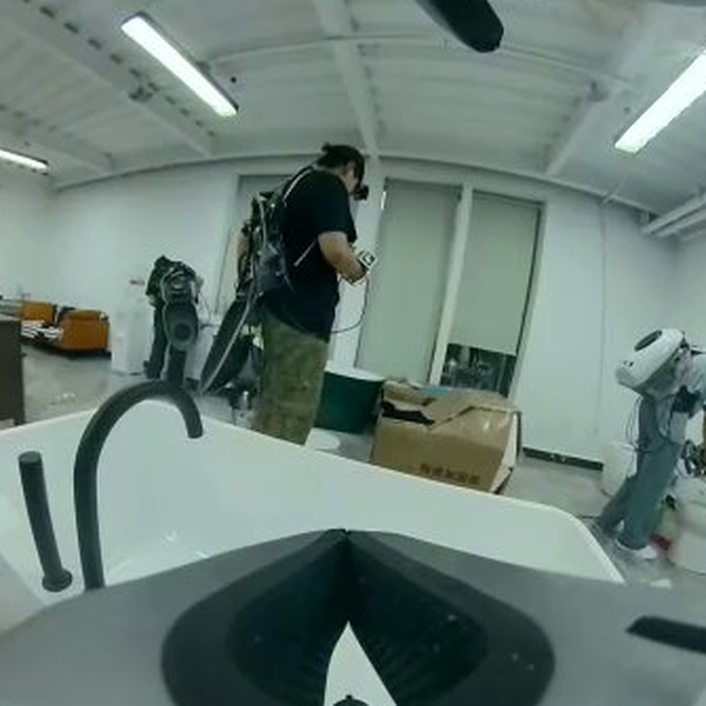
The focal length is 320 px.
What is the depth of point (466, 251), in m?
3.090
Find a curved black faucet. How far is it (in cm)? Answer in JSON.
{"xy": [87, 489], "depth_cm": 25.7}
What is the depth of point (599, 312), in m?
2.751
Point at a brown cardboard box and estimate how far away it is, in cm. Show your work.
Position in the image: (445, 437)
Edges: (375, 422), (516, 447)
Size in pixels = sqrt((516 - 375)**2 + (447 - 422)**2) = 143 px
Actual size ~ 83.7 cm
Distance = focal length * actual size / size in pixels = 320 * 83.7 / 143 = 187.3 cm
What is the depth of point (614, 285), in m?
2.674
